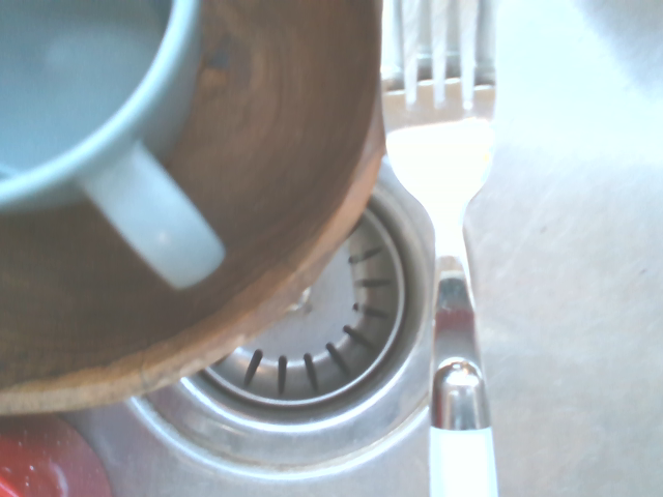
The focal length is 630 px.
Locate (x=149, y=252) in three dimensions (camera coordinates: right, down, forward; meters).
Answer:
(-0.037, 0.002, 0.127)

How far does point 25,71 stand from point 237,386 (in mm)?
119

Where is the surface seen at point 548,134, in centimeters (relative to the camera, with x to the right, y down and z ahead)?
(7.4, -3.7, 21.7)

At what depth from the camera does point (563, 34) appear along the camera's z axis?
8.53 inches

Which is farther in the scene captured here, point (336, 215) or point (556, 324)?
point (556, 324)

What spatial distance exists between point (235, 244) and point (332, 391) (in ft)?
0.21

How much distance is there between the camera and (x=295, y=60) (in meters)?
0.19

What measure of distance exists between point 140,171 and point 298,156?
0.07 m

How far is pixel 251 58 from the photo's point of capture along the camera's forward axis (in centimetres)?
20.1

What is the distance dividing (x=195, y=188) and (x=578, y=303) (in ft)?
0.45

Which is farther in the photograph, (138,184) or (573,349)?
(573,349)

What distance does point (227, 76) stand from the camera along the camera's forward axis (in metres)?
0.20

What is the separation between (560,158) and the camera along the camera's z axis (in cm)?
21.8

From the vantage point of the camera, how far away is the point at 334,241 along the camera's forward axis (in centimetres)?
15.5

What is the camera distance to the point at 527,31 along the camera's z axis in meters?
0.22

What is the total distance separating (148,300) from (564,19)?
0.542 ft

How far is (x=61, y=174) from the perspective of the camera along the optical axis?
11.5 cm

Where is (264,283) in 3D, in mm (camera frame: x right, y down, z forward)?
(-17, 10, 161)

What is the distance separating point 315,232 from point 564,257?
10.3cm

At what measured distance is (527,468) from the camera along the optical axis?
21.8 centimetres

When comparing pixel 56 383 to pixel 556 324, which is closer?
pixel 56 383
